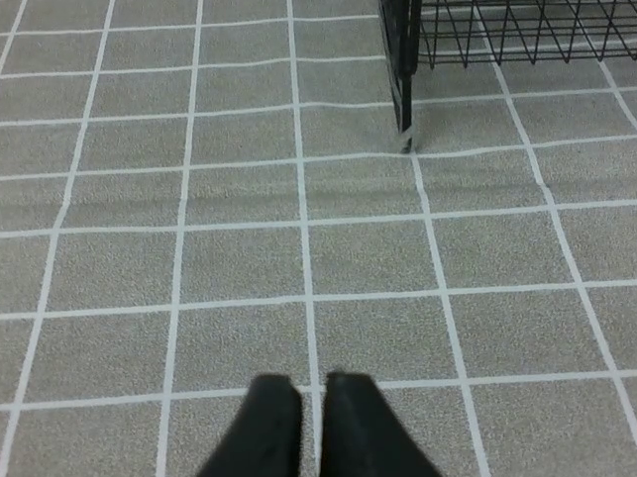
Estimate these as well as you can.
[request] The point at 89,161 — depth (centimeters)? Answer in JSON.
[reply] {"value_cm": 37.5}
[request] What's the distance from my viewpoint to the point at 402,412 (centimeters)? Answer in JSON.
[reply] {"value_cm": 28.2}
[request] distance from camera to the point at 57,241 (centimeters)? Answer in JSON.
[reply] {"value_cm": 33.7}
